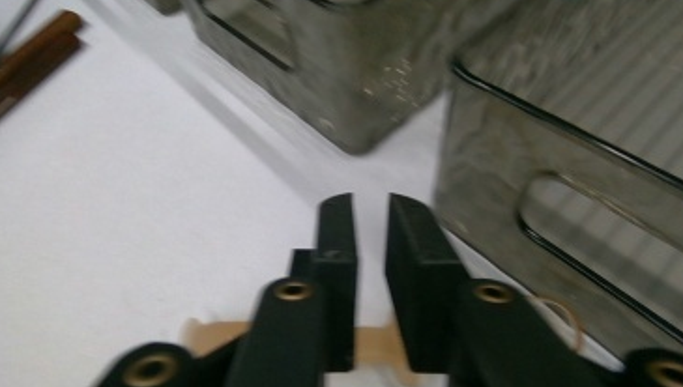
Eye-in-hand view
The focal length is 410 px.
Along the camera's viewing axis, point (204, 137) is 208 mm out.
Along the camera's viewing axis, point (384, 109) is 180 mm out.
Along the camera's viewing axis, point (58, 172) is 202 mm out.
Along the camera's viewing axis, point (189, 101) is 224 mm out.
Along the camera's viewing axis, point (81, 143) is 213 mm out.
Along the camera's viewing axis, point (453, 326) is 70 mm out.
